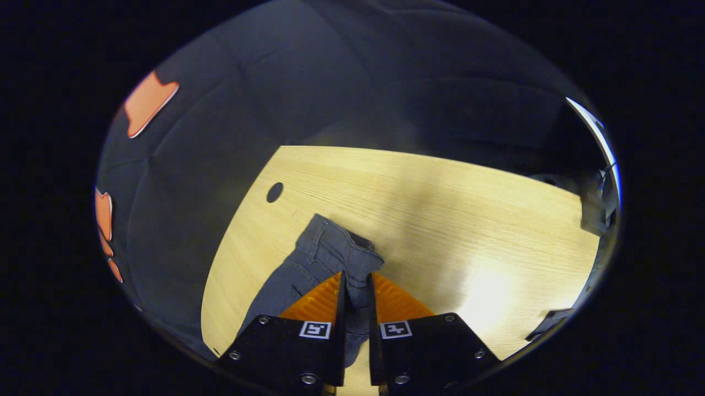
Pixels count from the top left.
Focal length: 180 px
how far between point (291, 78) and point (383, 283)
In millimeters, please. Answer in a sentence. The actual distance between point (291, 78) and point (383, 283) is close to 549 mm.
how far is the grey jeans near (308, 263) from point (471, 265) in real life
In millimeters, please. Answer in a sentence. The real-world distance between point (471, 265) and the grey jeans near (308, 263) is approximately 196 mm.
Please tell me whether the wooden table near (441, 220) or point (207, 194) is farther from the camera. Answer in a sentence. Of the pair the wooden table near (441, 220) and point (207, 194), the one farther out is point (207, 194).
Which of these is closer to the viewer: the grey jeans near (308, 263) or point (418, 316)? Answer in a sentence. In this photo, of the grey jeans near (308, 263) and point (418, 316), the one closer to the camera is point (418, 316).
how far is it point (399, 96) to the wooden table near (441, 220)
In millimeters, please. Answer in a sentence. The straight-line distance between point (399, 96) and the wooden table near (441, 220) is 556 mm.
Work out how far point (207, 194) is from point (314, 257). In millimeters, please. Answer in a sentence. Taking depth into account, point (207, 194) and point (314, 257) are 349 mm apart.
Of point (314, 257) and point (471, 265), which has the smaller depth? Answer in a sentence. Between point (314, 257) and point (471, 265), the lens is nearest to point (471, 265).
